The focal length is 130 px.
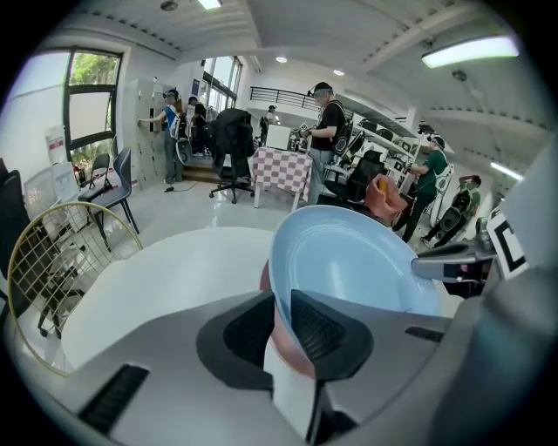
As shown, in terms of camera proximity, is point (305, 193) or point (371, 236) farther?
point (305, 193)

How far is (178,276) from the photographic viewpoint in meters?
0.173

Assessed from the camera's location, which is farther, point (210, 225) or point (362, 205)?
point (362, 205)

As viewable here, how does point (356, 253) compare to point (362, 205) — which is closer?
point (356, 253)

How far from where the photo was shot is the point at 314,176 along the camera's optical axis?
1.566m

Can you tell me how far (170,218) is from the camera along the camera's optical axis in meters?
1.233

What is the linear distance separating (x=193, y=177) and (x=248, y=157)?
1.369 m

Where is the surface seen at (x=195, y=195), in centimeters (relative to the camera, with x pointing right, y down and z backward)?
(-127.7, -45.8, -171.4)

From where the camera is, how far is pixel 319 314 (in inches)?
2.99

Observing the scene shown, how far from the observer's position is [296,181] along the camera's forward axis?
1475 millimetres

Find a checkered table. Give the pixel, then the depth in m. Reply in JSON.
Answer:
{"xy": [280, 165], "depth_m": 1.396}

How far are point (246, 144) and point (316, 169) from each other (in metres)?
0.895

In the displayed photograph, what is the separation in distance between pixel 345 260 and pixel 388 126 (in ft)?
10.663

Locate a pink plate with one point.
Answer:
(283, 348)

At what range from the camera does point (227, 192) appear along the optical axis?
196.4 centimetres

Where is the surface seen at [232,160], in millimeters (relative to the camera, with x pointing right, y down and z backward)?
(-605, -798, -1441)

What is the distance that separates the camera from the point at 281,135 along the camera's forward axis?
1.325 meters

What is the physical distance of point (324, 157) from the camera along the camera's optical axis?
4.666ft

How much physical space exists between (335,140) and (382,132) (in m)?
1.473
